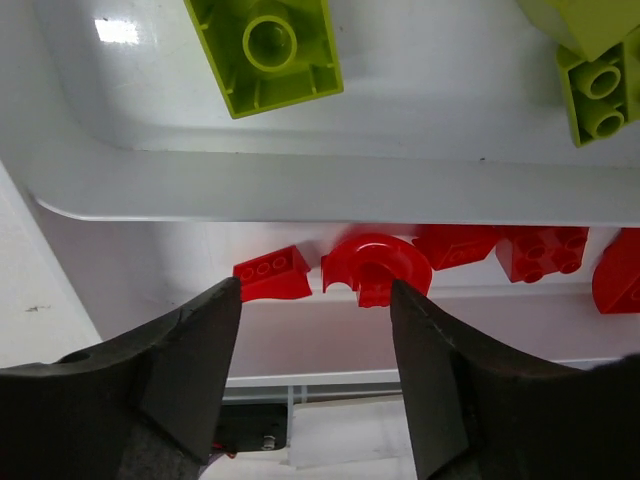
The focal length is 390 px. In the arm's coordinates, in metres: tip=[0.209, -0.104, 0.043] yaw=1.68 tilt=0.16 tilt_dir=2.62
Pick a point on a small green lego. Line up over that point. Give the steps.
Small green lego: pixel (270, 49)
Spot straight below the gripper: (309, 231)
Offset right in the image ≈ -0.008 m
Offset up in the image ≈ 0.082 m
Image right, in the arm's axes = (cos(yaw), sin(yaw)) = (cos(1.68), sin(1.68)) = (-0.109, 0.994)
Image up, in the arm's axes = (-sin(yaw), cos(yaw)) = (-0.994, -0.109)
Move = offset right × image right + offset up × image up = -0.008 × (-0.109, 0.994) + 0.082 × (-0.994, -0.109) = (-0.081, -0.017) m
New position = tip + move = (0.209, -0.104) + (-0.081, -0.017) = (0.128, -0.121) m
Length of the move = √((-0.081)² + (-0.017)²) = 0.083 m
Lined up already (within 0.02 m)? 0.083 ≥ 0.02, so no
